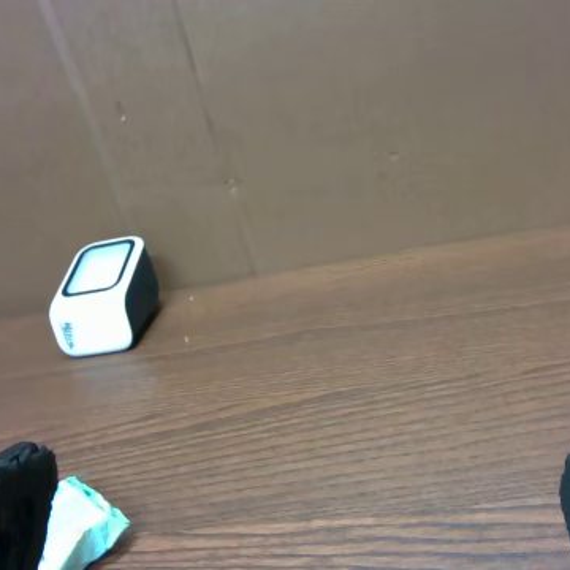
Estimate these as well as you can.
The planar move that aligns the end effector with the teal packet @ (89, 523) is 0.14 m left and 0.19 m down.
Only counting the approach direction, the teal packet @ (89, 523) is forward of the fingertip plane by 0.14 m.
